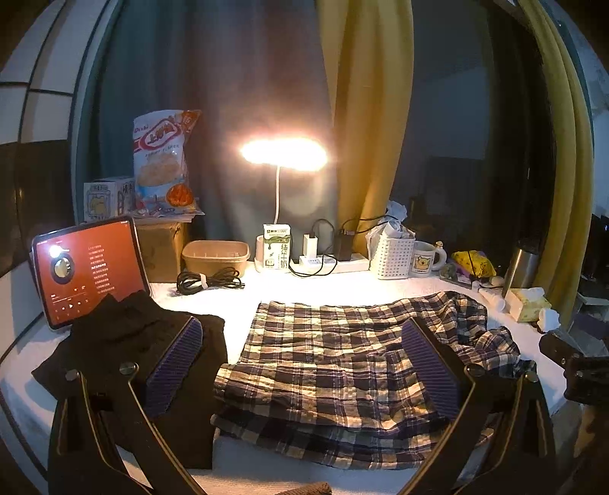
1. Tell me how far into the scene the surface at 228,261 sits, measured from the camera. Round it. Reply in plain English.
51 cm.
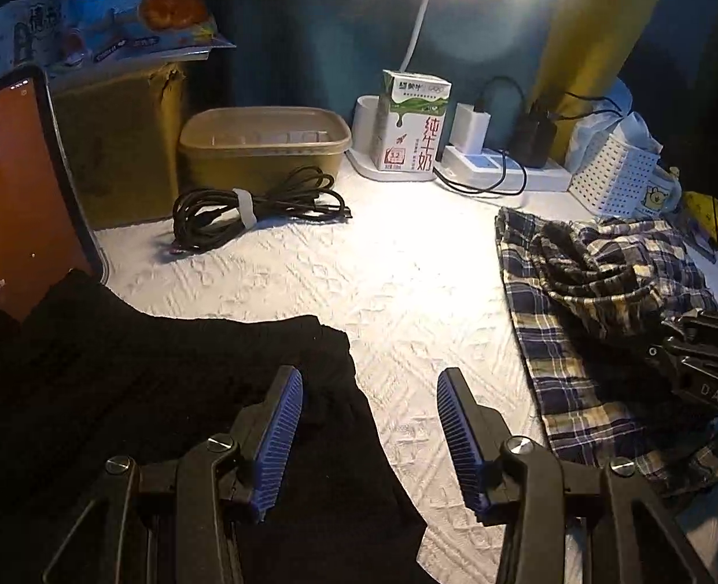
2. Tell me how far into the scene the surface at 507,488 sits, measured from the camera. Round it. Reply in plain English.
7 cm.
